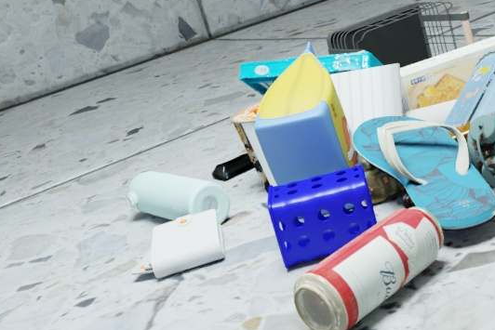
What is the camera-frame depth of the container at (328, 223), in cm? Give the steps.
Edge pixels: (273, 229), (372, 203)
Actual span parallel to the image plane: about 11.9 cm
Apparent span = sqrt((372 - 273)^2 + (229 - 203)^2) = 102 px
Focal length: about 850 px
Distance = focal length * actual span / apparent span = 850 * 11.9 / 102 = 99.2 cm
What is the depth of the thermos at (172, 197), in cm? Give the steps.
Edge pixels: (128, 190), (229, 207)
Actual span parallel to the image plane: about 15.0 cm
Apparent span = sqrt((229 - 128)^2 + (207 - 190)^2) = 102 px
Distance = focal length * actual span / apparent span = 850 * 15.0 / 102 = 125.0 cm
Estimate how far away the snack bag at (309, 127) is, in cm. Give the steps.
Edge pixels: (302, 52), (334, 172)
Actual span parallel to the image plane: about 16.8 cm
Apparent span = sqrt((334 - 302)^2 + (172 - 52)^2) = 124 px
Distance = focal length * actual span / apparent span = 850 * 16.8 / 124 = 115.2 cm
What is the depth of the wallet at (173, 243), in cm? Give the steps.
Edge pixels: (133, 271), (223, 242)
Actual span parallel to the image plane: about 12.1 cm
Apparent span = sqrt((223 - 133)^2 + (271 - 242)^2) = 95 px
Distance = focal length * actual span / apparent span = 850 * 12.1 / 95 = 108.3 cm
